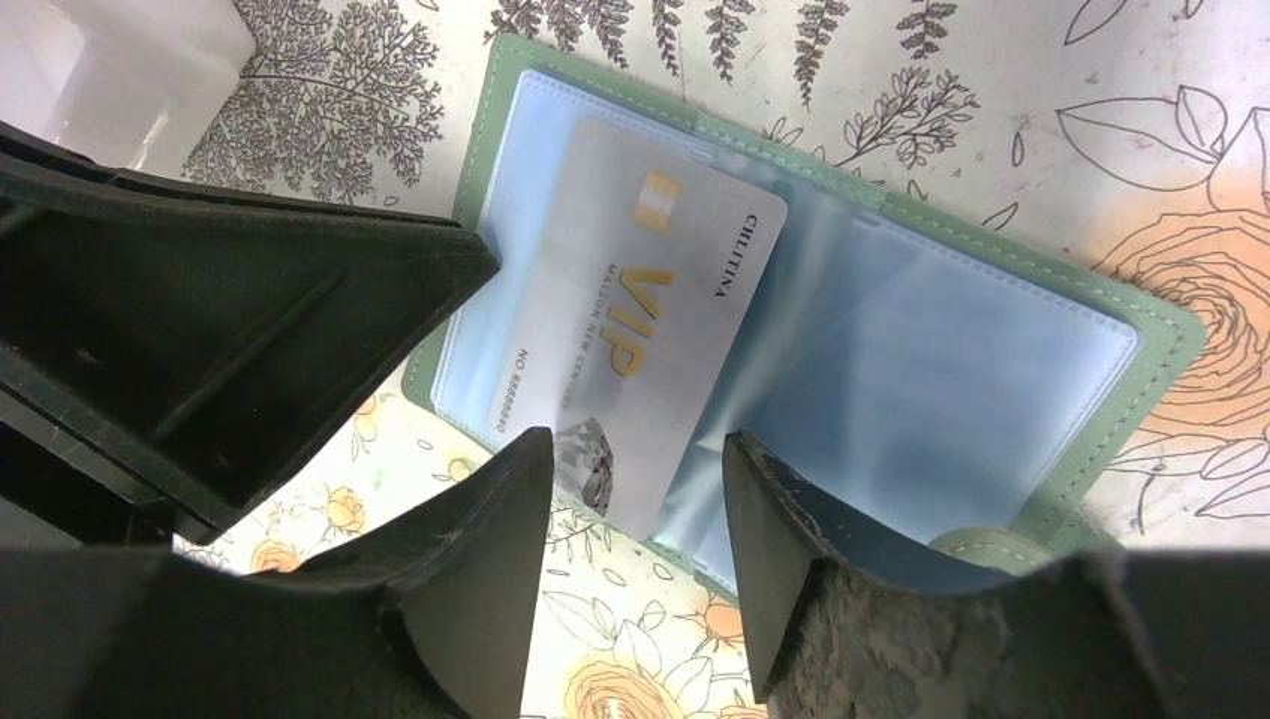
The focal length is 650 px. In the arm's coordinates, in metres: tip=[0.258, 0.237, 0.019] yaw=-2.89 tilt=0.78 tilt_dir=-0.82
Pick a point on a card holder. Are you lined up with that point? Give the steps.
Card holder: at (950, 367)
Going straight down, the gripper lands at: (664, 428)
Gap right in the image ≈ 0.064 m
Gap up in the image ≈ 0.021 m
Image right, in the arm's axes = (cos(yaw), sin(yaw)) = (cos(-2.89), sin(-2.89)) = (-0.969, -0.249)
Image up, in the arm's axes = (-sin(yaw), cos(yaw)) = (0.249, -0.969)
Move = gap right * image right + gap up * image up = 0.064 * (-0.969, -0.249) + 0.021 * (0.249, -0.969) = (-0.057, -0.036) m
Target = tip + move = (0.258, 0.237) + (-0.057, -0.036) = (0.201, 0.201) m
Distance to move = sqrt((-0.057)^2 + (-0.036)^2) = 0.067 m
Lined up (within 0.02 m)? 0.067 >= 0.02, so no
